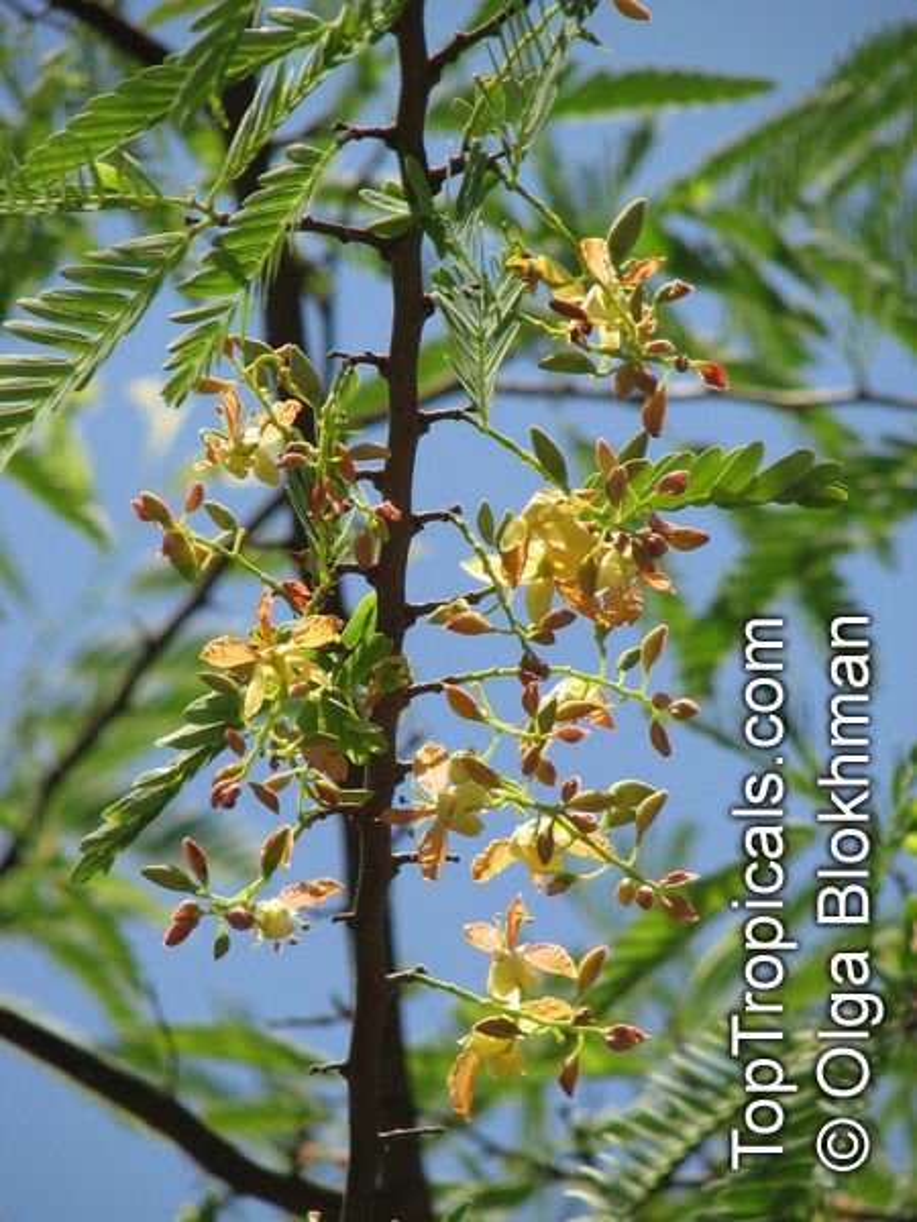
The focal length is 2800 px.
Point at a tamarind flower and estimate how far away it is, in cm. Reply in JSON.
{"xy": [571, 563], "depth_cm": 52.9}
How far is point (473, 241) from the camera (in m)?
0.53
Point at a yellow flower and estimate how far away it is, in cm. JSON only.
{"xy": [274, 654], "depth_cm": 52.1}
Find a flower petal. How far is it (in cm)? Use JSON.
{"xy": [463, 1084], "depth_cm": 54.0}
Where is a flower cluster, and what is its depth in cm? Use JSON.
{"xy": [528, 1009], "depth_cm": 55.0}
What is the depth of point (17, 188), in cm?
53.0
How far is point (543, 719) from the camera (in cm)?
53.0
